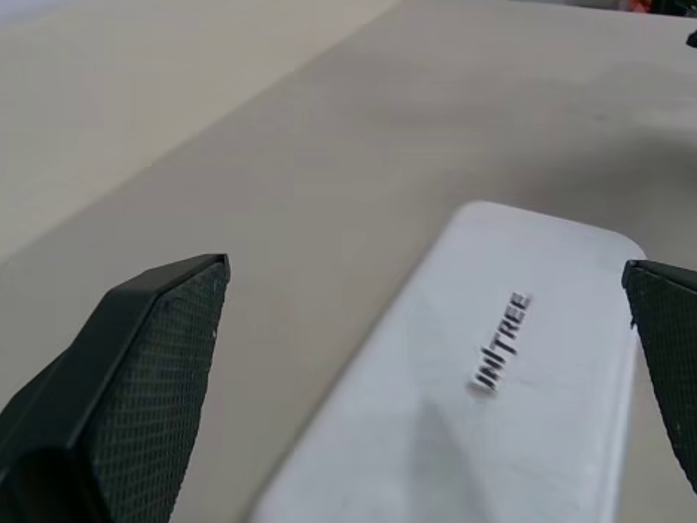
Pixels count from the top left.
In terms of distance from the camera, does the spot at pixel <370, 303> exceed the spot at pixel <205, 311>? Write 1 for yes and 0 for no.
1
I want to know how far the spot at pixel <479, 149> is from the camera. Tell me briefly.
Around 37.2 cm.
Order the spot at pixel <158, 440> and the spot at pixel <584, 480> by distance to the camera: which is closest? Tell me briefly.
The spot at pixel <158, 440> is in front.
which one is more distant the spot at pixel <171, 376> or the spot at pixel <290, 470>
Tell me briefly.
The spot at pixel <290, 470>.
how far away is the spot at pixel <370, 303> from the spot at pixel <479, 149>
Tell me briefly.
17.7 cm or so.
